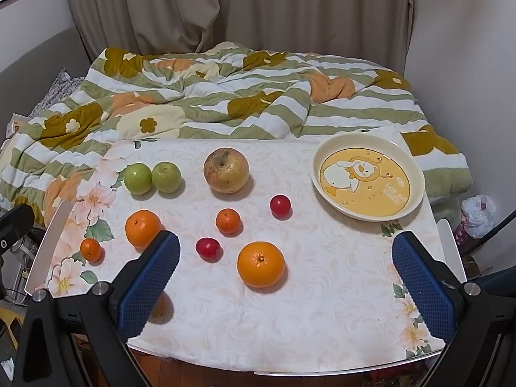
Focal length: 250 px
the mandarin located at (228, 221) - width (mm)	36
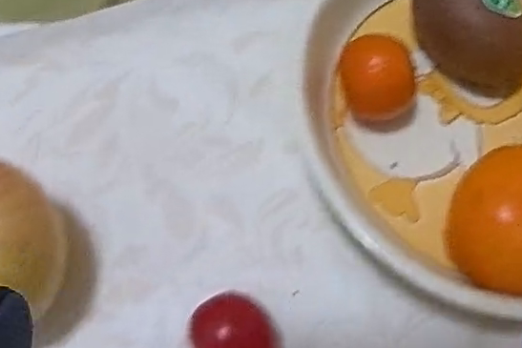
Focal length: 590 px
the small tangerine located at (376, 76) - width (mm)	32
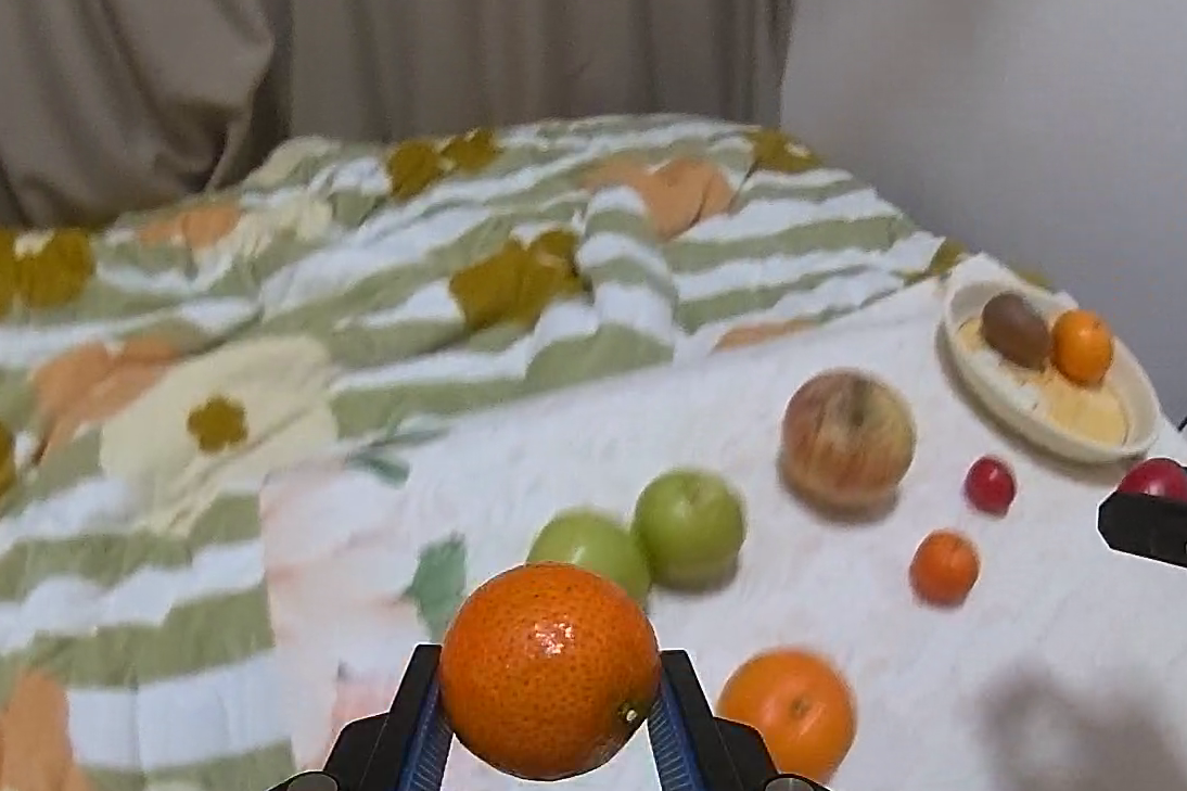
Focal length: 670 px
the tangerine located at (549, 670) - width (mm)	35
